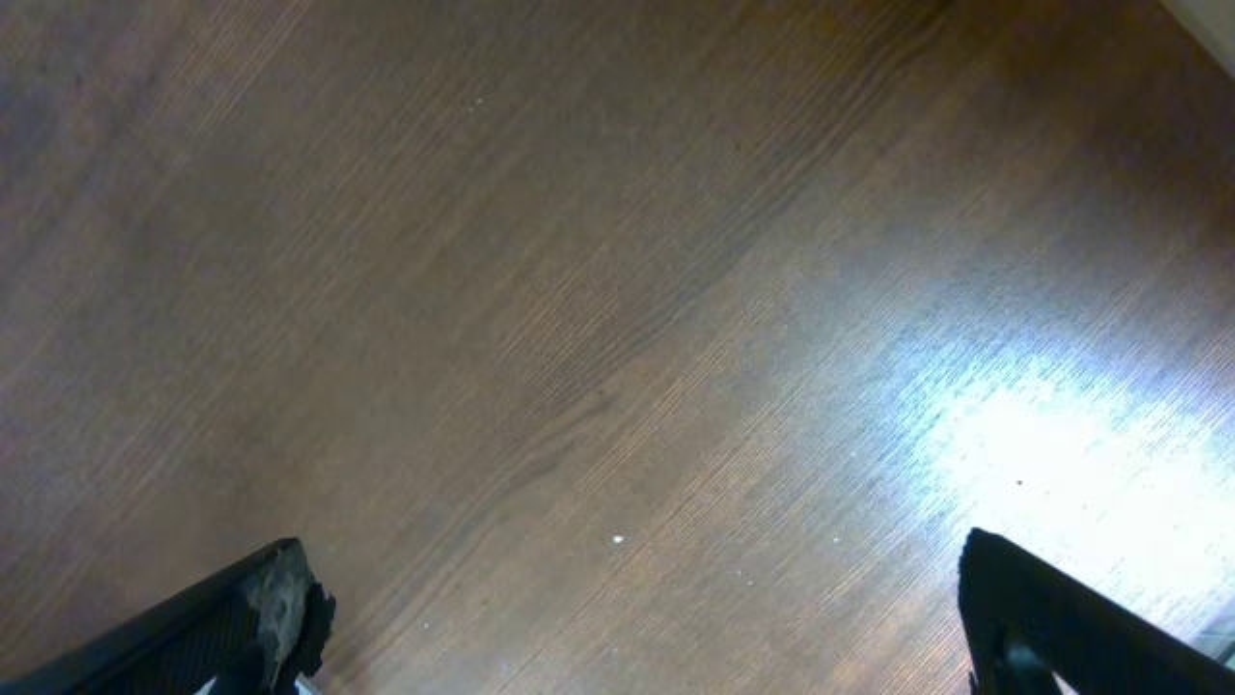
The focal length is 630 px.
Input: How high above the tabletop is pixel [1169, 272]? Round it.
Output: 0 cm.
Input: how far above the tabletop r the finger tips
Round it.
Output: 27 cm.
